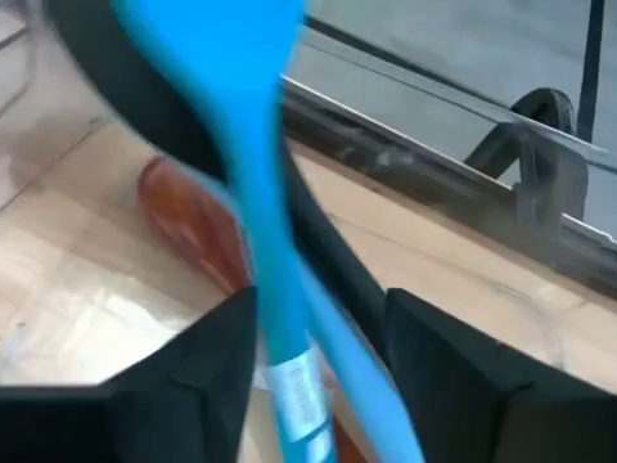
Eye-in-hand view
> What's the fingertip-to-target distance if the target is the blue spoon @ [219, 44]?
0.066 metres
